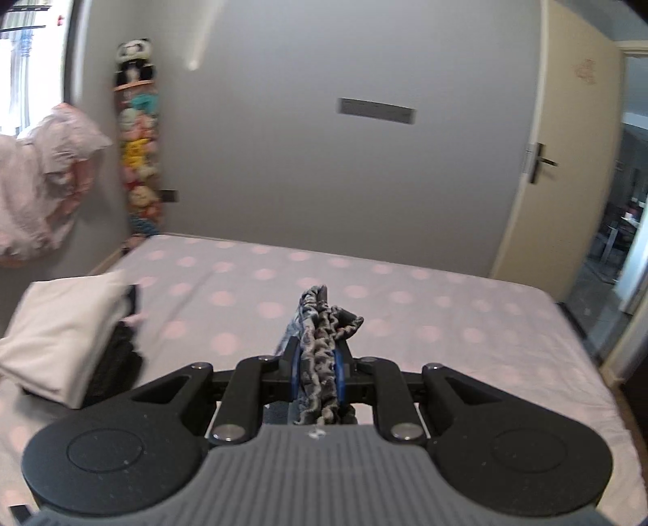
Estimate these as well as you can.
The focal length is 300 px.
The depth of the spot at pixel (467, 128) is 53.0 in.
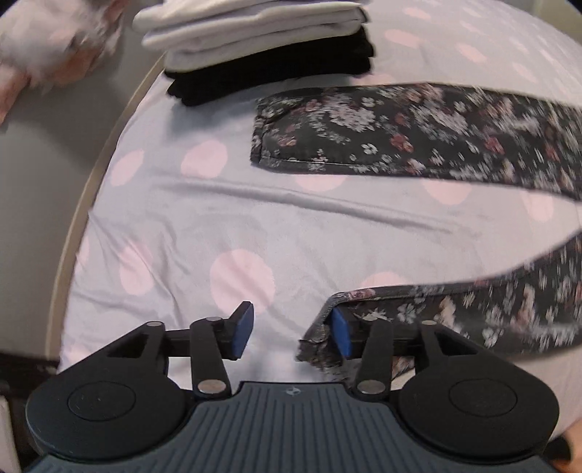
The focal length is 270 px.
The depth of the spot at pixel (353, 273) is 9.3 in.
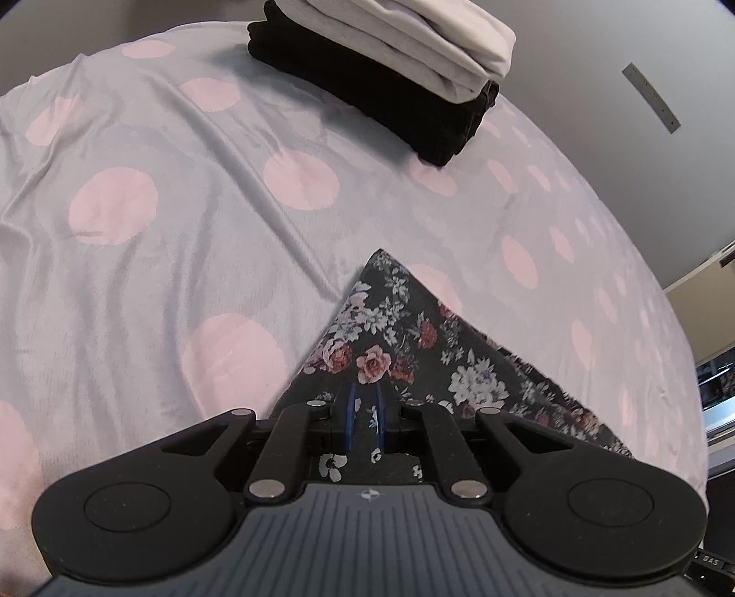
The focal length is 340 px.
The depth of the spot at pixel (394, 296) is 9.4 in.
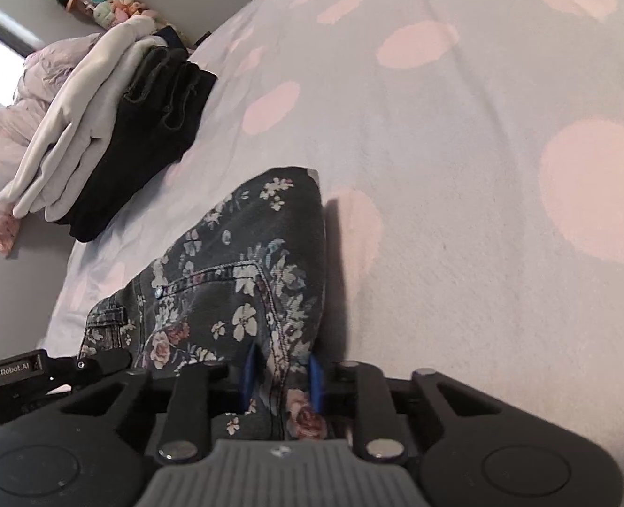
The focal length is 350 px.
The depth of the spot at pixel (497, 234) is 4.8 in.
